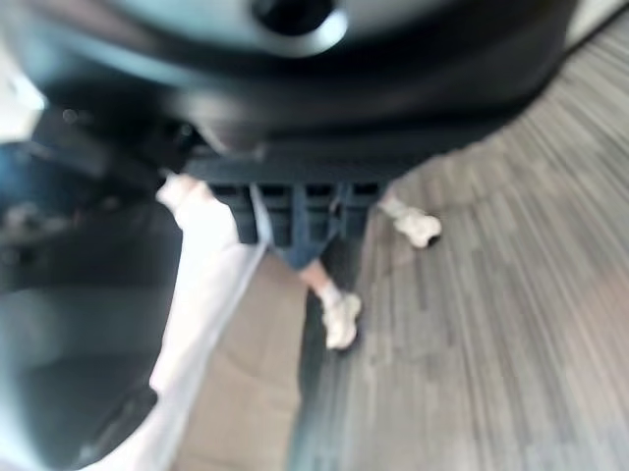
Query: Could you check which is nearer to the camera, pixel (435, 373) or pixel (70, 386)?
A: pixel (435, 373)
B: pixel (70, 386)
Result: B
Query: What depth would a depth sensor at the camera report for pixel (460, 399)?
A: 5 inches
B: 26 inches
C: 15 inches
D: 9 inches
Result: B
Query: Figure out the depth difference between pixel (535, 277) and the closer pixel (454, 88)
A: 25 inches
B: 18 inches
Result: A
Query: In terms of distance from the camera, does pixel (485, 364) exceed pixel (514, 172)?
A: Yes
B: No
Result: B
Query: How far apart are pixel (514, 172) and pixel (460, 399) in real space, point to point?
A: 118 inches
B: 27 inches
C: 72 inches
D: 44 inches
Result: B
Query: How far is it from pixel (535, 277) over to pixel (485, 364)?
A: 13 inches
B: 9 inches
C: 6 inches
D: 19 inches
Result: B
